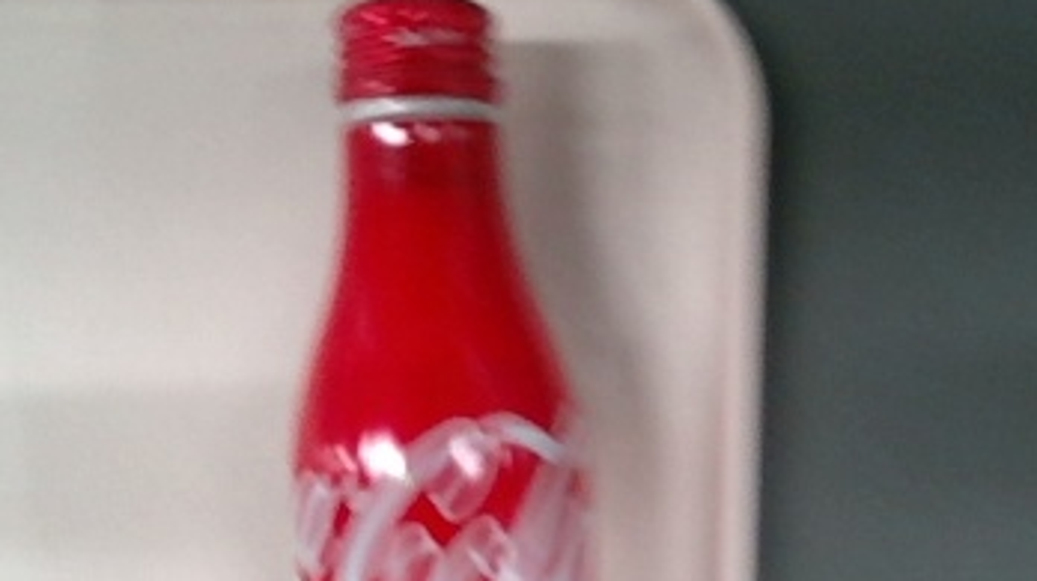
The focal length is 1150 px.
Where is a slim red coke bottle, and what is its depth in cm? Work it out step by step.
Position in the image: (439, 558)
Edge pixels: (300, 538), (585, 523)
Apparent span = sqrt((585 - 300)^2 + (538 - 523)^2) = 285 px
Actual span ≈ 4.9 cm
Distance = focal length * actual span / apparent span = 1150 * 4.9 / 285 = 19.8 cm
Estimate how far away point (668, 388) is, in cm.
23.3
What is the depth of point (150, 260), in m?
0.240
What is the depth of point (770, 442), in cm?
23.4
